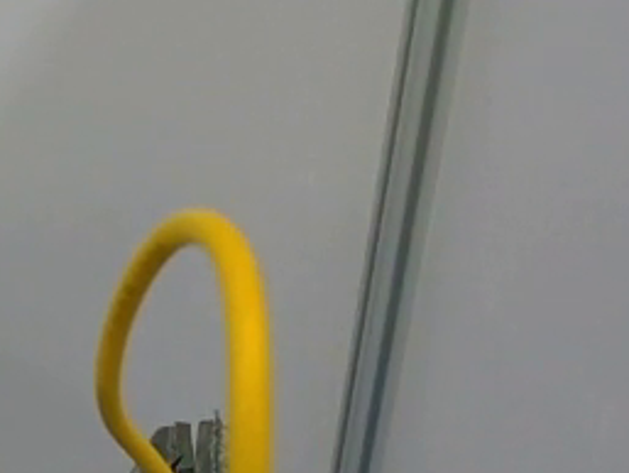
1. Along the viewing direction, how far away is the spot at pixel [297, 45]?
0.683 meters from the camera.
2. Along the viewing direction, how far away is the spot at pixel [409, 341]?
0.740 meters from the camera.
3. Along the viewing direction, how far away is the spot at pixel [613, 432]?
0.515 meters from the camera.
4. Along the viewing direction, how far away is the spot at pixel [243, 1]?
0.663 meters from the camera.
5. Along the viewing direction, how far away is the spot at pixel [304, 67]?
0.690 meters from the camera.
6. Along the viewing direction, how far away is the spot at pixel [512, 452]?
0.600 meters from the camera.
